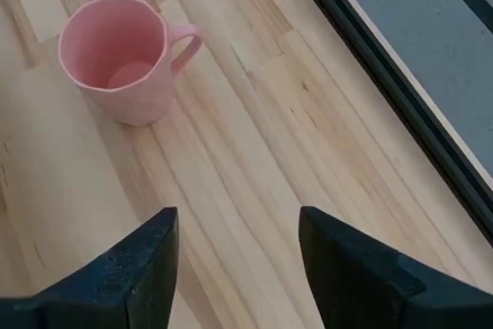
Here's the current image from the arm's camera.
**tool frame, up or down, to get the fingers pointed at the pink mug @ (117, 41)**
up

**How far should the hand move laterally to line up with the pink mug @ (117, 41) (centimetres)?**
left 9cm

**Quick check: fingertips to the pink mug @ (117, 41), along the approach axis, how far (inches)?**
10in

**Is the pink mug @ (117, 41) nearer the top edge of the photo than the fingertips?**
yes

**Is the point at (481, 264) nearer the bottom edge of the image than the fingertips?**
yes

